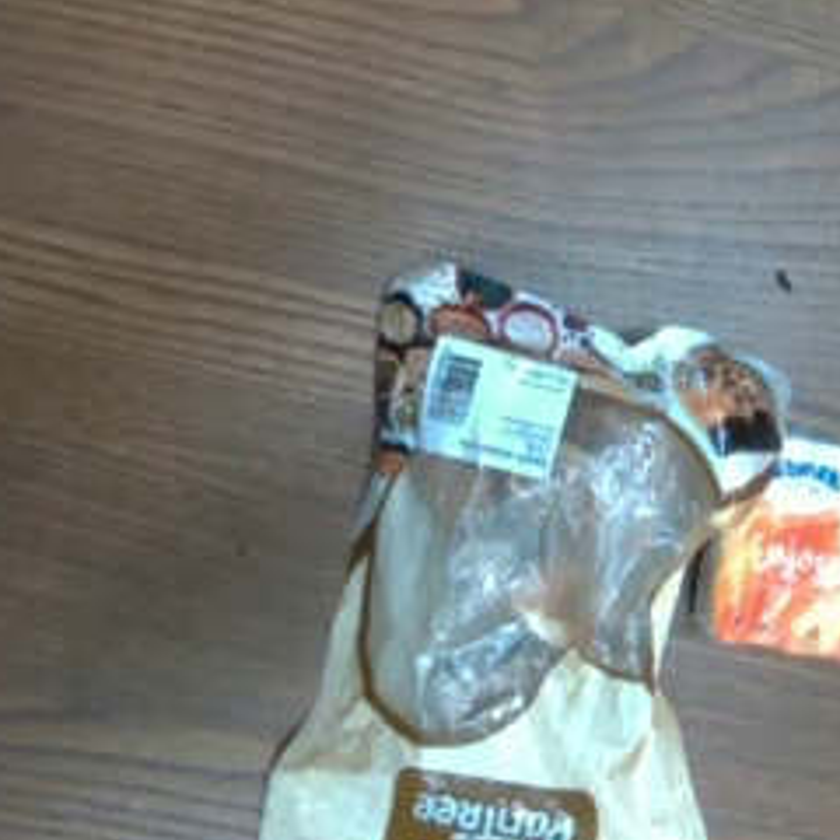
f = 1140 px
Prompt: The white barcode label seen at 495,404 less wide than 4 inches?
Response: Yes.

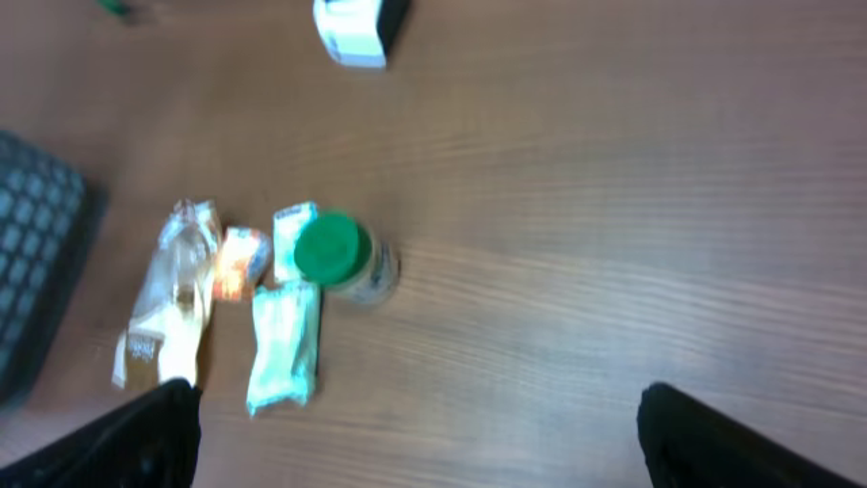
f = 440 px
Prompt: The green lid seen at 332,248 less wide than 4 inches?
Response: Yes.

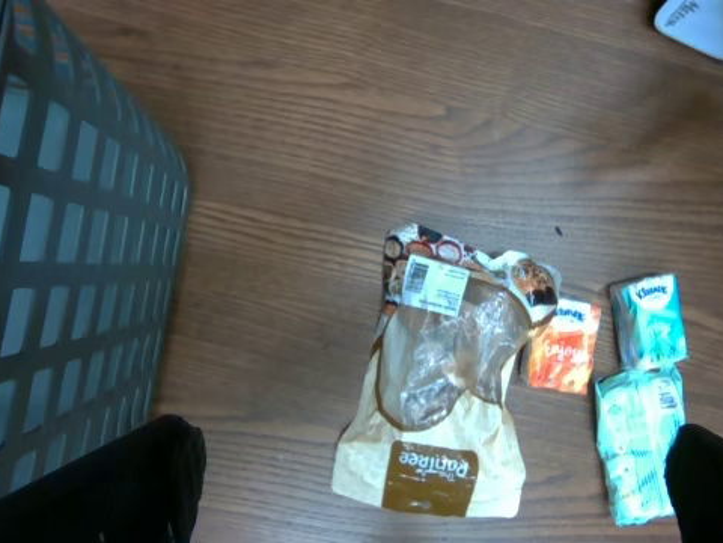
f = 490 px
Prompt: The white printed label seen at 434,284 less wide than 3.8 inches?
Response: Yes.

